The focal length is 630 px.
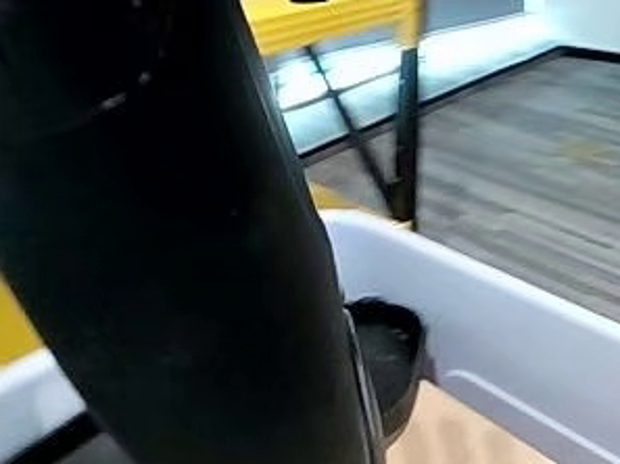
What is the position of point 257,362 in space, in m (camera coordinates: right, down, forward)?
(-0.007, 0.015, 0.080)

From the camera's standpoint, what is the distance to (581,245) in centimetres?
139.2

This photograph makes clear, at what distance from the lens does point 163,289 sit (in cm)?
7.1

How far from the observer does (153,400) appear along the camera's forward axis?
0.080 metres

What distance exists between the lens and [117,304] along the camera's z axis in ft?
0.235

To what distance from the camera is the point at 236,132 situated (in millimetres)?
68

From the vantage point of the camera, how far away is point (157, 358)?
7.6 centimetres

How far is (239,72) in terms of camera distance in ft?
0.219

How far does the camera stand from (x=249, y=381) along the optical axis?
0.264 ft

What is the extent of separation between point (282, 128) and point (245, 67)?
0.033 feet

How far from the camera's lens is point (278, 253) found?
76 mm

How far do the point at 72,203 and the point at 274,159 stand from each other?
0.87 inches

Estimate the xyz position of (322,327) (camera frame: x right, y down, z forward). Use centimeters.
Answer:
(0.1, 1.2, 8.5)

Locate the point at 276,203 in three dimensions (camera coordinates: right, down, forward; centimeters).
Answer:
(-0.4, -0.4, 7.4)

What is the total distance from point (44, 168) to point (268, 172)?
0.077ft
